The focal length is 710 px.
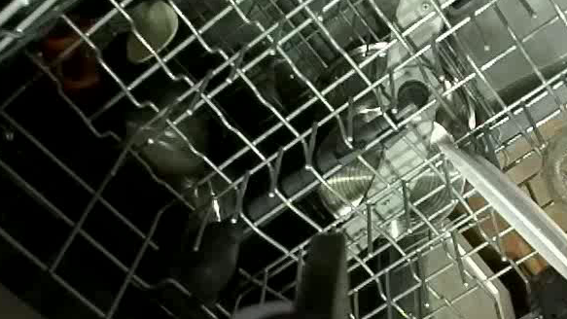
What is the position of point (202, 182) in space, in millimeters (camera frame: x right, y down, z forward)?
(-74, 22, 697)

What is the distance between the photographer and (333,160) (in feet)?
2.105

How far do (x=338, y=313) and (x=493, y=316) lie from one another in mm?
672

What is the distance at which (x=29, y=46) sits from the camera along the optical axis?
0.653 m

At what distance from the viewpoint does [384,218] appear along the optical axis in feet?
2.358

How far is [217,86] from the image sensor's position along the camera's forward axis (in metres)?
0.672

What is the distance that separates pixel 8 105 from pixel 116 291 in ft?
0.565

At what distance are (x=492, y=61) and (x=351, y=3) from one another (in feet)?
0.441

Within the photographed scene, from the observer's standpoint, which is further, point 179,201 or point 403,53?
point 179,201

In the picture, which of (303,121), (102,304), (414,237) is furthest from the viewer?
(414,237)

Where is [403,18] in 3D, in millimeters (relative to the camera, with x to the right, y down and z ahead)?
(106, -124, 626)

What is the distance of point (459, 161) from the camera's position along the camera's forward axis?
1.733 feet

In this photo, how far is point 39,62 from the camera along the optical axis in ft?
2.096

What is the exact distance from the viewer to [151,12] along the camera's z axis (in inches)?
26.05

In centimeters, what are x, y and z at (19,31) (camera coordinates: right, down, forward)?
(-16.0, -7.9, 48.4)

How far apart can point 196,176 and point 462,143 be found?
26.1 centimetres

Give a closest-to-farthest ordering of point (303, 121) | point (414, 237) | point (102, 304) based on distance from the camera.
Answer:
1. point (102, 304)
2. point (303, 121)
3. point (414, 237)

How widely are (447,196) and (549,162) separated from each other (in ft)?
0.645

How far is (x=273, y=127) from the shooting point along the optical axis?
25.54 inches

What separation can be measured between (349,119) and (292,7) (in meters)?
0.107

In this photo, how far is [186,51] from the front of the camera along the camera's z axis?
2.145 ft

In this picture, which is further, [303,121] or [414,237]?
[414,237]

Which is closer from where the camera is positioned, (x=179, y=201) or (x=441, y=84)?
(x=441, y=84)
